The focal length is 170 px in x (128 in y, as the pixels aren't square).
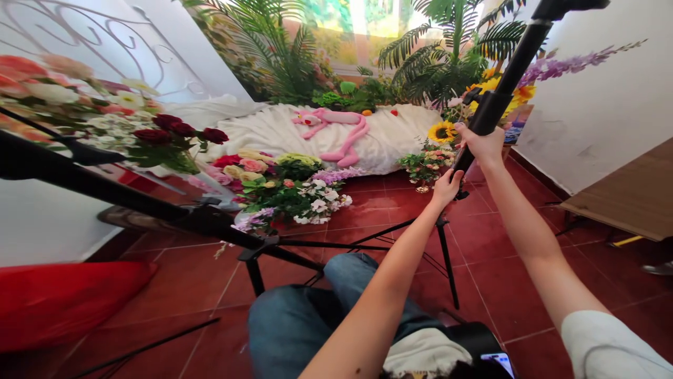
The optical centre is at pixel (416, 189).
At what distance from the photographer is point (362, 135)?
1.412 metres

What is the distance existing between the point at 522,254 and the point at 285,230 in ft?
3.535

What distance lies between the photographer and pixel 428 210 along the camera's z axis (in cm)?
36.1

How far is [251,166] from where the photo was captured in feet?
3.340

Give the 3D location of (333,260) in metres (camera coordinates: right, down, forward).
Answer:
(-0.263, 0.299, 0.534)

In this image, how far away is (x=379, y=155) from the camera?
1.373 m

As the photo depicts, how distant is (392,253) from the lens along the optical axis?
26.6 centimetres

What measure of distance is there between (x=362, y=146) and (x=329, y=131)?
415 millimetres

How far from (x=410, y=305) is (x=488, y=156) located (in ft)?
1.668

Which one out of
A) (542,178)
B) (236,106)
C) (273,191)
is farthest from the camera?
(542,178)

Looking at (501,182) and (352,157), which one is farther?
(352,157)

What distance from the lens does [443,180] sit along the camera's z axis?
0.412 m

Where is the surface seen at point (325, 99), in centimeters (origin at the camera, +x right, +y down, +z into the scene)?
(-96.1, -127.6, 178.4)

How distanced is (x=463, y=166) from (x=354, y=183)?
4.797 feet

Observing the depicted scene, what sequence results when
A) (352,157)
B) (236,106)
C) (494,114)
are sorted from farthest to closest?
(236,106)
(352,157)
(494,114)

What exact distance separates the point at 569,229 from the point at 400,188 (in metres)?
1.628

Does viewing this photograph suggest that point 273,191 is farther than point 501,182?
Yes

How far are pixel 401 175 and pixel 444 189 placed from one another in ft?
4.373

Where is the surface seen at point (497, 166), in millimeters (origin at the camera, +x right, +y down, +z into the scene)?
(140, -54, 289)

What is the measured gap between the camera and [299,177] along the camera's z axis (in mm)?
1020

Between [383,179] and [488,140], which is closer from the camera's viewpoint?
[488,140]

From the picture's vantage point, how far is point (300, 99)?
80.50 inches

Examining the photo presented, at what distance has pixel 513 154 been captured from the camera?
248.1cm
